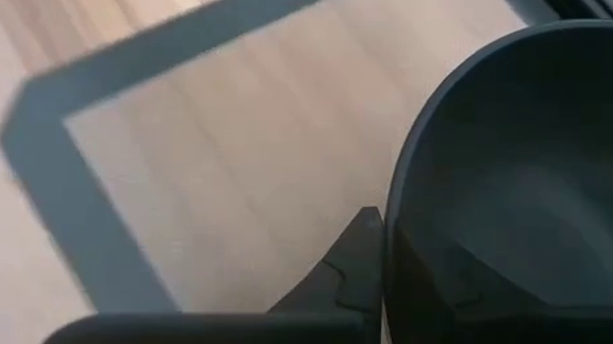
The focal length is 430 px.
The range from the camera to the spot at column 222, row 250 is 7.2 inches.
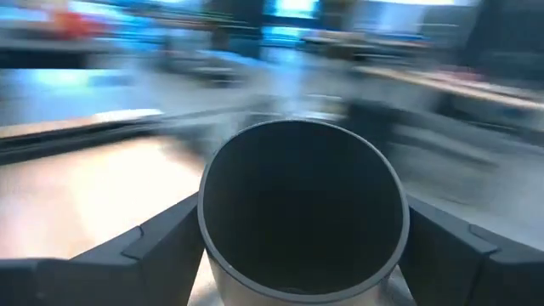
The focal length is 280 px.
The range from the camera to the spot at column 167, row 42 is 145.6 inches.
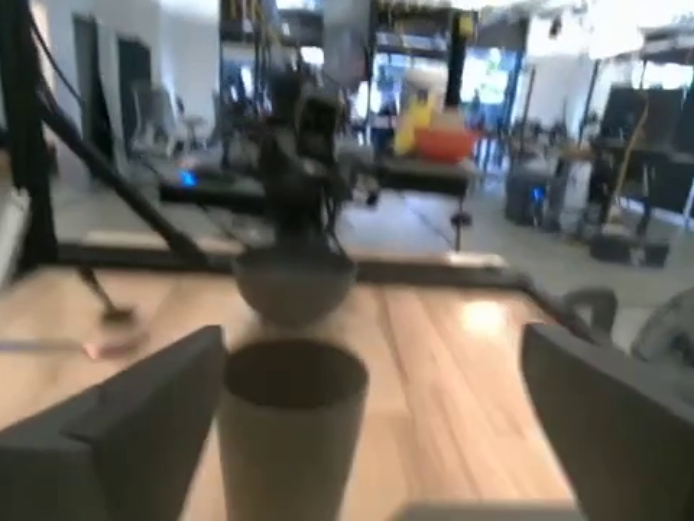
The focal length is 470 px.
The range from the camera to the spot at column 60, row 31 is 167.1 inches.
